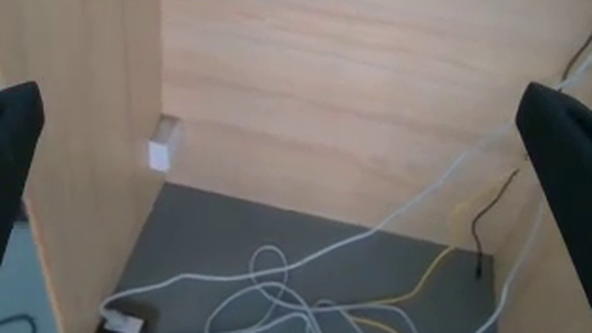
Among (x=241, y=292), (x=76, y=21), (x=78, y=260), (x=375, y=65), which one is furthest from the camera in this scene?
(x=241, y=292)

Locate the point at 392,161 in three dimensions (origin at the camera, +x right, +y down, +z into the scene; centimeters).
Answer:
(19.7, -1.2, 132.3)

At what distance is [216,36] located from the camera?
116.8 cm

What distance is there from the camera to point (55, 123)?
31.37 inches

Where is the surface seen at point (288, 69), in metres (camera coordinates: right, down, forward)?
(-0.016, -0.189, 1.199)

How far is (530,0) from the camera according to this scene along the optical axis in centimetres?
103.7

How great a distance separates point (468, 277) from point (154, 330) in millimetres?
672

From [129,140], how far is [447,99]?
596 millimetres

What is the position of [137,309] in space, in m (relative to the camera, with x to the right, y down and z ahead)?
(-0.327, 0.292, 1.282)

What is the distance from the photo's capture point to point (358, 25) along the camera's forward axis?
1.11 metres

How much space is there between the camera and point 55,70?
0.76m

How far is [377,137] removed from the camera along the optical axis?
4.215 ft

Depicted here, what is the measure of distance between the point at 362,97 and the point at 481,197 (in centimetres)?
34.2

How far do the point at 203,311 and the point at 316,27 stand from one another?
0.62 metres

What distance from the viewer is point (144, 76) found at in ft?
3.68

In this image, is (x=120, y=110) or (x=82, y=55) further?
(x=120, y=110)

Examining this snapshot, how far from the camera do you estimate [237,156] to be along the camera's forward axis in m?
1.39

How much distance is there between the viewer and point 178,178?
1.47 m

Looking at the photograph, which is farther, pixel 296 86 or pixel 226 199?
pixel 226 199

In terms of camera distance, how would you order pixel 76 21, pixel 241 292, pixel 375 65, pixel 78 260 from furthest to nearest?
pixel 241 292, pixel 375 65, pixel 78 260, pixel 76 21

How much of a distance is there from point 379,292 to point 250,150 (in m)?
0.41

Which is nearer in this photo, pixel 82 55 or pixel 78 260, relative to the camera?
pixel 82 55

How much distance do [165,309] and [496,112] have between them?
75.8 cm
